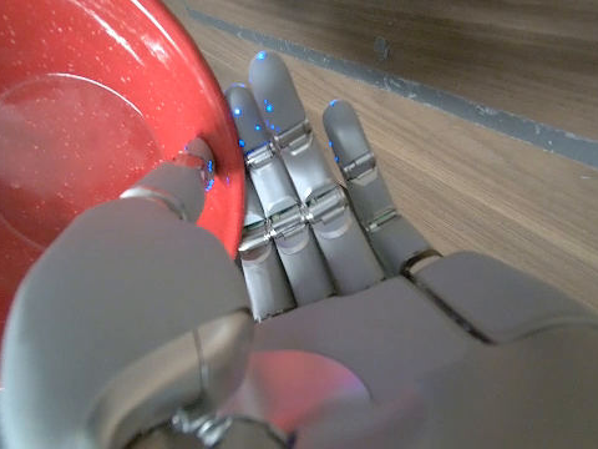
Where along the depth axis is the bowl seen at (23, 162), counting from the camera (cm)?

14.1cm from the camera.

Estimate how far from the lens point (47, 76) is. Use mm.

Somewhere near 132mm.

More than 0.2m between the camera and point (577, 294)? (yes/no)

Yes.

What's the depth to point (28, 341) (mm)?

Roughly 39mm.

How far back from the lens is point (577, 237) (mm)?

That's 236mm.

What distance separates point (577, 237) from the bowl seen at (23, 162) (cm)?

That's roughly 38.3cm.

